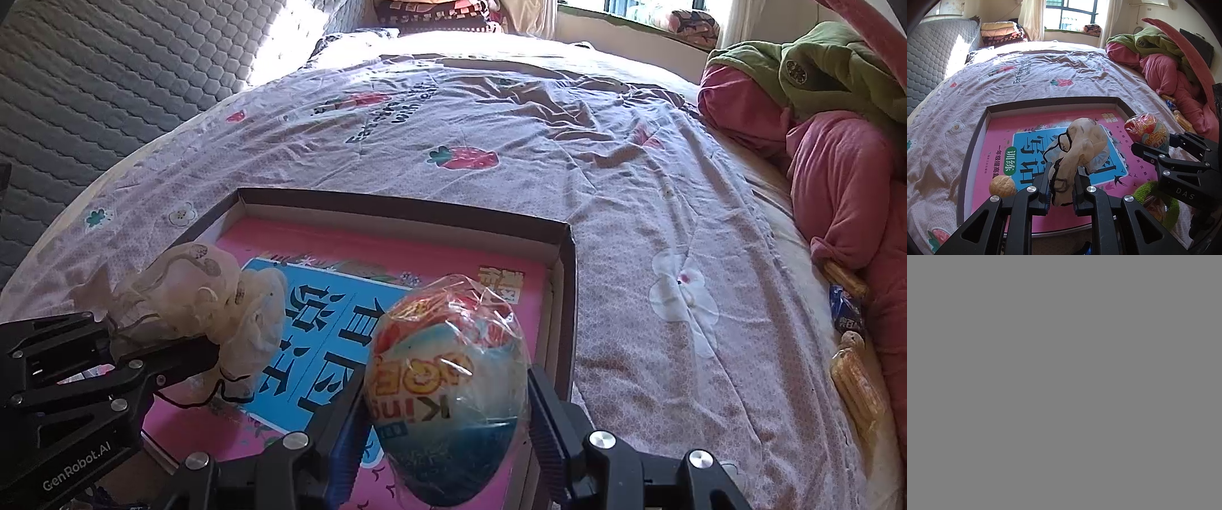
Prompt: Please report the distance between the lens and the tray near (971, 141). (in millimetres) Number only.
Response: 152

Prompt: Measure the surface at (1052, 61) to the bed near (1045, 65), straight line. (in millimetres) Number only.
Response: 73

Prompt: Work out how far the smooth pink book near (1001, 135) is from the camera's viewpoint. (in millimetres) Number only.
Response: 200

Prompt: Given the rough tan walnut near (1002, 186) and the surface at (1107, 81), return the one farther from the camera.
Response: surface at (1107, 81)

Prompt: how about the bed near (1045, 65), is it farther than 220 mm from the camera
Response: Yes.

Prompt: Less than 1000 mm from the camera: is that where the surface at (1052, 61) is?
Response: Yes.

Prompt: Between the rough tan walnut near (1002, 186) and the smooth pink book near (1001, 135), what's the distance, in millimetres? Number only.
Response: 111

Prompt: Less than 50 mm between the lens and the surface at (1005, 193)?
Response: No.

